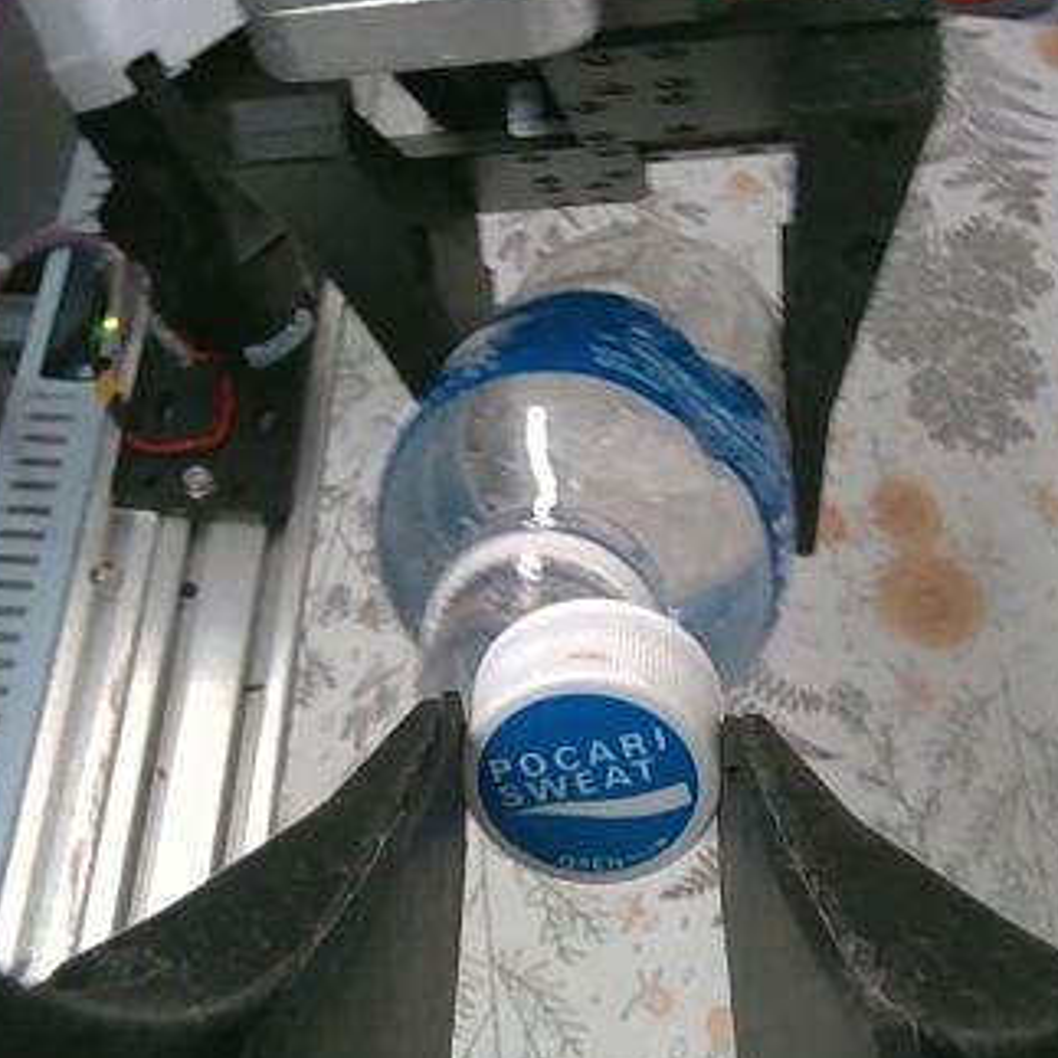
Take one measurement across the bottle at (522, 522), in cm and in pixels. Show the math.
Physical span ≈ 6.2 cm
Edges: (383, 478), (779, 605)
Apparent span = sqrt((779 - 383)^2 + (605 - 478)^2) = 416 px
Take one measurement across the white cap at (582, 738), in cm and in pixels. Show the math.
Physical span ≈ 2.7 cm
Edges: (470, 734), (719, 745)
Apparent span = sqrt((719 - 470)^2 + (745 - 734)^2) = 249 px
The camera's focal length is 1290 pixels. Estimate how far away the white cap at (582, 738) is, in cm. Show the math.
Distance = focal length * physical span / apparent span = 1290 * 2.7 / 249 = 14.0 cm
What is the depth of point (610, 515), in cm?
17.3
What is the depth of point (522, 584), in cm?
16.2
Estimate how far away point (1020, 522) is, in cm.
56.1
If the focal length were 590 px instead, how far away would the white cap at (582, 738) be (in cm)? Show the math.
Distance = focal length * physical span / apparent span = 590 * 2.7 / 249 = 6.4 cm
